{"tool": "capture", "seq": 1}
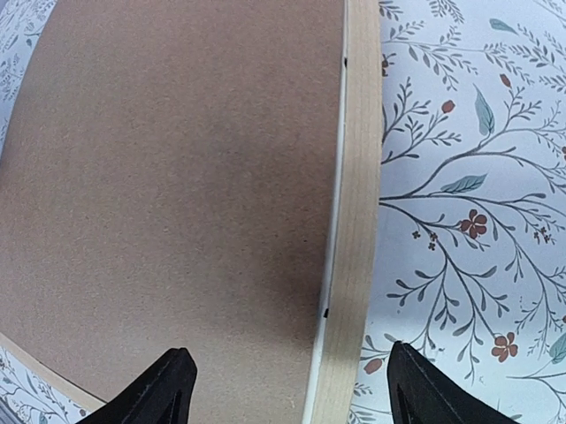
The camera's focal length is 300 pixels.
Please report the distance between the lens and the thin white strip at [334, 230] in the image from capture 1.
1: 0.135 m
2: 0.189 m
1
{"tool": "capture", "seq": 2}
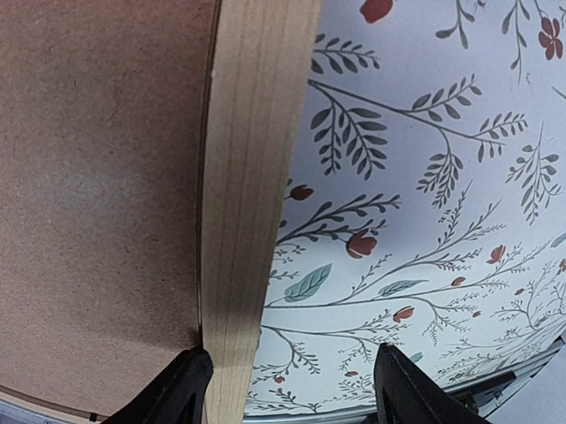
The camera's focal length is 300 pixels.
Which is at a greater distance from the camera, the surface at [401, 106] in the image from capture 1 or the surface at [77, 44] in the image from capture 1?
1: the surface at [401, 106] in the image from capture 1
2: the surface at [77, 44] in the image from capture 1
2
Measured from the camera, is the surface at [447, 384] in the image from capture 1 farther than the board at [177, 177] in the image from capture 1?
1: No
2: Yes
1
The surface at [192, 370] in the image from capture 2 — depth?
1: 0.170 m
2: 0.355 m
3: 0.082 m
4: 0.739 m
3
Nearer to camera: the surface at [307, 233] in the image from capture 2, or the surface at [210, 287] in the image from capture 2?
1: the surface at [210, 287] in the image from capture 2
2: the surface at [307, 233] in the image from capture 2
1
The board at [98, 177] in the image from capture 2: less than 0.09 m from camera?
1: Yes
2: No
1
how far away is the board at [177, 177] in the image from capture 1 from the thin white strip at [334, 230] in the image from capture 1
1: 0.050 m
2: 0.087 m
2
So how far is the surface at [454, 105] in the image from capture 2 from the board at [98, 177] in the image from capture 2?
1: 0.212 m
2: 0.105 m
2
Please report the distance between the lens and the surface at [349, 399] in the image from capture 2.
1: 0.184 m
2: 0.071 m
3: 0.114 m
1
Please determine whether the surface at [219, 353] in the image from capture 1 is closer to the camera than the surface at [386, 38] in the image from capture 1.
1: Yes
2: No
1
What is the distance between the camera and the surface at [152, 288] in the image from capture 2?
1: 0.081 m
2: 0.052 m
1
